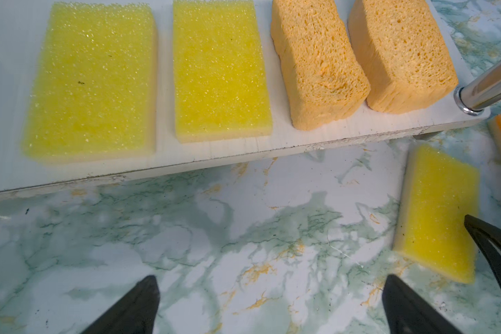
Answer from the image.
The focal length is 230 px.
If the yellow sponge near <441, 181> is handed over to where the bright-yellow foam sponge near <92, 110> sits, which way does it travel in the image, right or left?
Answer:
Left
Which way does the bright-yellow foam sponge near <92, 110> travel if it's shoved outward, away from the photo's middle, right or left?
Answer:
Left
With only the camera's flash as light, would the bright-yellow foam sponge near <92, 110> receive more flash light than the yellow sponge near <441, 181>?
Answer:
Yes
If the photo were a map with north at the top, would the yellow sponge near <441, 181> be north of the bright-yellow foam sponge near <92, 110>?
Answer:
No
If depth keying removed only the more distant of the yellow sponge near <441, 181> and the bright-yellow foam sponge near <92, 110>, would the bright-yellow foam sponge near <92, 110> disappear from the picture?
Answer:
No
If a curtain were drawn across the photo starting from the left edge, would the yellow sponge near <441, 181> be hidden before the centre is?
Answer:
No
